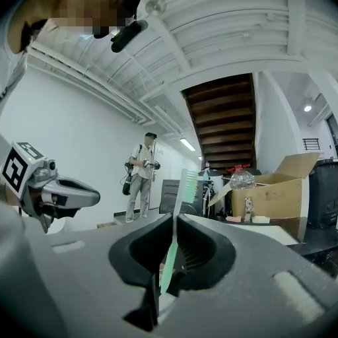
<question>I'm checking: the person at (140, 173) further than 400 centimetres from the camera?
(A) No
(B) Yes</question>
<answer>A</answer>
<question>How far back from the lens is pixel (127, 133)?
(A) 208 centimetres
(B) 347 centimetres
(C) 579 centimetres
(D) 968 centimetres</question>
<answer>A</answer>
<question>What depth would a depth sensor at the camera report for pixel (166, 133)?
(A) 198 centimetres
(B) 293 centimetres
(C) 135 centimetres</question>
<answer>B</answer>
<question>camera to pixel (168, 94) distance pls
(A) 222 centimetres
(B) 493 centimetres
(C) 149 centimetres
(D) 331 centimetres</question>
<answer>C</answer>
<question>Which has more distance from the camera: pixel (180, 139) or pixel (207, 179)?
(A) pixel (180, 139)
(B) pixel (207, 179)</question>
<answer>A</answer>
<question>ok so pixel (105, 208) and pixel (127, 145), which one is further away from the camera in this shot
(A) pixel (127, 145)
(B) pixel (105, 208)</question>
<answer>A</answer>
